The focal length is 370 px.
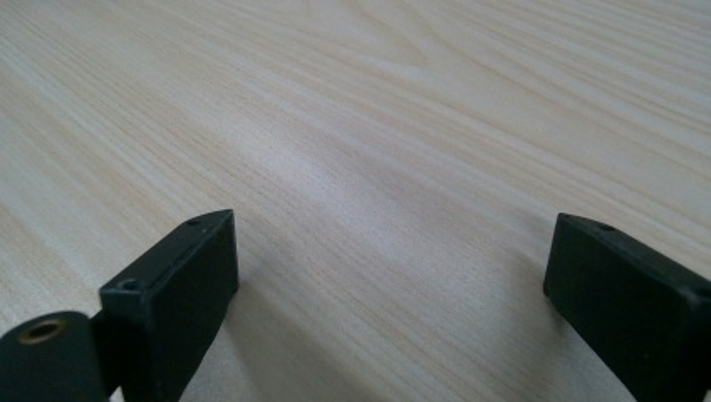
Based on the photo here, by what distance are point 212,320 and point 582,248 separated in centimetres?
7.7

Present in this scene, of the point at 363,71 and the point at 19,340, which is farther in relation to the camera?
the point at 363,71

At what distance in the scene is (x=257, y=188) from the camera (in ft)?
0.380

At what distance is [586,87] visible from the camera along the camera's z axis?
5.41 inches

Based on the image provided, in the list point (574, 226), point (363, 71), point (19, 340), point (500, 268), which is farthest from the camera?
point (363, 71)

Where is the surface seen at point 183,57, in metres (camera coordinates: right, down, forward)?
(-0.068, -0.057, 0.145)

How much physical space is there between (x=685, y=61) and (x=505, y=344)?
0.140 meters

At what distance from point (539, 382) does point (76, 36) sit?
20.8cm

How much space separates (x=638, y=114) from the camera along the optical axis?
0.131m

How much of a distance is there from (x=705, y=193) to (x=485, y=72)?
8.1 centimetres

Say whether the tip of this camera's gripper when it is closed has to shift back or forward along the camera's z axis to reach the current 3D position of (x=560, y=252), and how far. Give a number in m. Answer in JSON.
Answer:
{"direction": "back", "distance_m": 0.031}

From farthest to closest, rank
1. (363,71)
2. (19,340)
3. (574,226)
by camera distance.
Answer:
(363,71) → (574,226) → (19,340)

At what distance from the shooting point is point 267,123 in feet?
0.422

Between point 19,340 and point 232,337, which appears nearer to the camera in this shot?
point 19,340

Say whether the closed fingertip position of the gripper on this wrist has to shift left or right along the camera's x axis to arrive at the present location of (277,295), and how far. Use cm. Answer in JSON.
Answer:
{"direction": "left", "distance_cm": 3.0}

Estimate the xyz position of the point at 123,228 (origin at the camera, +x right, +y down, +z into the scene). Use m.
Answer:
(-0.070, 0.008, 0.109)

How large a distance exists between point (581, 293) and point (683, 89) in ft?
0.382

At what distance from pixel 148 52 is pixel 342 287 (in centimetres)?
12.5

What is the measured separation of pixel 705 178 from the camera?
0.118 m

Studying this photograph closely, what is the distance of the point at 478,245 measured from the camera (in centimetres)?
10.7

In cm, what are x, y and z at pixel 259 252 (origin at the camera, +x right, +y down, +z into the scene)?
(-2.8, 1.5, 10.6)

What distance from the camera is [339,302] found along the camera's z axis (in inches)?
3.90

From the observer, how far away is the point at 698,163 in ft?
0.396

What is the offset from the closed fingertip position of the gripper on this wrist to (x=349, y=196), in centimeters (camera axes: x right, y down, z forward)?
(-1.0, -0.8, 0.2)

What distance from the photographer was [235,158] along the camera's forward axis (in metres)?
0.122

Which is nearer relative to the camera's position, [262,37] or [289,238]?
[289,238]

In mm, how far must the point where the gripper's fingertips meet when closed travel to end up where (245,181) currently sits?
46
